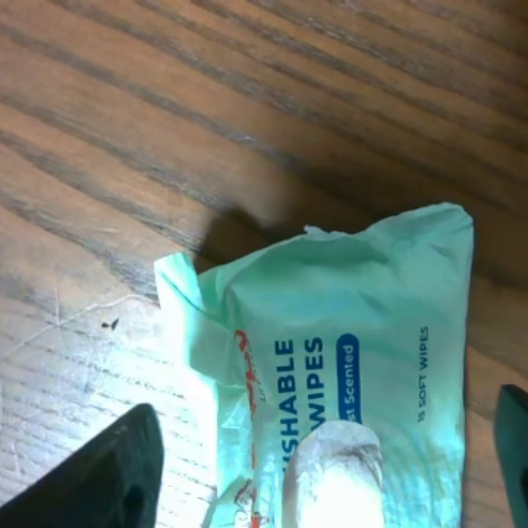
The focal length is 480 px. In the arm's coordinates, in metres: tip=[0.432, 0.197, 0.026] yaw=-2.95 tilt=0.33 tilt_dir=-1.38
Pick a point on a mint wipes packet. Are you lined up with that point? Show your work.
Mint wipes packet: at (323, 320)
Spot straight below the gripper: (314, 380)
Error right in the picture ≈ 0.002 m
Error up in the picture ≈ 0.019 m
Picture right, in the arm's axes = (cos(yaw), sin(yaw)) = (cos(-2.95), sin(-2.95)) = (-0.982, -0.190)
Picture up, in the arm's axes = (-sin(yaw), cos(yaw)) = (0.190, -0.982)
Move = error right × picture right + error up × picture up = 0.002 × (-0.982, -0.190) + 0.019 × (0.190, -0.982) = (0.002, -0.019) m
Target = tip + move = (0.432, 0.197) + (0.002, -0.019) = (0.434, 0.178) m
Length of the move = √(0.002² + (-0.019)²) = 0.019 m
Lined up (within 0.02 m)? 0.019 < 0.02, so yes
